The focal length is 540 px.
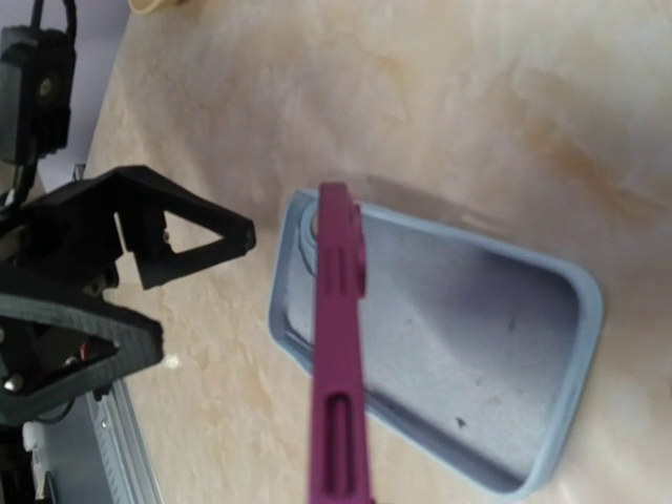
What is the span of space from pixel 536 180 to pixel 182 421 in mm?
297

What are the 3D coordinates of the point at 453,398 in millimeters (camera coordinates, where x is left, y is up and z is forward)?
(-43, -51, 182)

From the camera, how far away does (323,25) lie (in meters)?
0.252

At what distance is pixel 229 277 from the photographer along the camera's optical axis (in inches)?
12.27

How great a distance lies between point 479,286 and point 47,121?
0.596 feet

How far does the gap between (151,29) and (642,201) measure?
1.489 ft

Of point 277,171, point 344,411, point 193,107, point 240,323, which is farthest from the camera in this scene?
point 193,107

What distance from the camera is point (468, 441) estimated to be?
0.574 feet

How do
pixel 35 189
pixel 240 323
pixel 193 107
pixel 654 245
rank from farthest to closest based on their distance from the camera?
pixel 193 107, pixel 240 323, pixel 35 189, pixel 654 245

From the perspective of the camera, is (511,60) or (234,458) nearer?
(511,60)

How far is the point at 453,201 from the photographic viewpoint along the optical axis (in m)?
0.187

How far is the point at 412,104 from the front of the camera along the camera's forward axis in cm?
20.4

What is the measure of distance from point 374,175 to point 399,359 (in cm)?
7.5

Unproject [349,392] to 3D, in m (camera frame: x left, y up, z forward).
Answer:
(-0.003, -0.019, 0.073)

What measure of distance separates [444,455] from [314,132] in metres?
0.156

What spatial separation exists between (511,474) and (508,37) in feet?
0.475

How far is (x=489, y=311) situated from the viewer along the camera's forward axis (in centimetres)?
17.2

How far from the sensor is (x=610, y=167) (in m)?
0.142

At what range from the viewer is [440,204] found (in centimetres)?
19.1

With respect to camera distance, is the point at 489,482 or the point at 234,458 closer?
the point at 489,482

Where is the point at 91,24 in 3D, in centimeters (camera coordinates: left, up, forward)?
(27.3, 26.0, 55.5)

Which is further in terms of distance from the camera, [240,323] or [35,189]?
[240,323]

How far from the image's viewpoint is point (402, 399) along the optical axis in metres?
0.200
